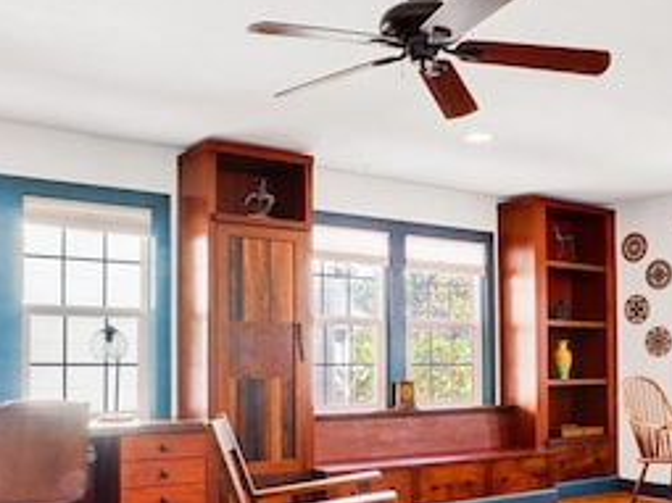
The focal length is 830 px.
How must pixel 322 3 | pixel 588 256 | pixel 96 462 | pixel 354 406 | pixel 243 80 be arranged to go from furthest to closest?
1. pixel 588 256
2. pixel 354 406
3. pixel 96 462
4. pixel 243 80
5. pixel 322 3

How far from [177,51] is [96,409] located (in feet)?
8.17

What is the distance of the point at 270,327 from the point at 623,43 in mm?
2804

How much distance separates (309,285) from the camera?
5.72 m

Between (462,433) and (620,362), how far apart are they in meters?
1.77

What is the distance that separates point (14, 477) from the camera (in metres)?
4.15

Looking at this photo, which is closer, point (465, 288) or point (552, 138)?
point (552, 138)

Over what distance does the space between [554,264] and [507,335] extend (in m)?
0.74

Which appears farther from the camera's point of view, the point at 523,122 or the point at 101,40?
the point at 523,122

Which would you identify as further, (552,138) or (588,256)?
(588,256)

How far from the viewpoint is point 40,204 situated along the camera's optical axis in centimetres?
523

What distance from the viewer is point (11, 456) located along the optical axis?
4.14 m

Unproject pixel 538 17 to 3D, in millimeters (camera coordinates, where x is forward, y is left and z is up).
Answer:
(3538, -851, 964)

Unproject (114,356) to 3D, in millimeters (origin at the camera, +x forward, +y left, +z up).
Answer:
(5380, 1422, -695)

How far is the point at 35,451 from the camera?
419cm

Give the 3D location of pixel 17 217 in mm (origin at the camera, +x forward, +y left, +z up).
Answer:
(5135, 1913, 187)

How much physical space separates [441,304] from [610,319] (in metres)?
1.69

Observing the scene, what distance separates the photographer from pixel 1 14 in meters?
3.60

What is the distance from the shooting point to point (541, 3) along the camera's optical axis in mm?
3409

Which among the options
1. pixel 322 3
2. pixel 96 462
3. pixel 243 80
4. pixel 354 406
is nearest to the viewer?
pixel 322 3

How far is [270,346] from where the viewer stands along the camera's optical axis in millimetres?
5472

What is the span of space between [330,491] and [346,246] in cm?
191

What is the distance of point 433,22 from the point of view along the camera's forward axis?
294cm
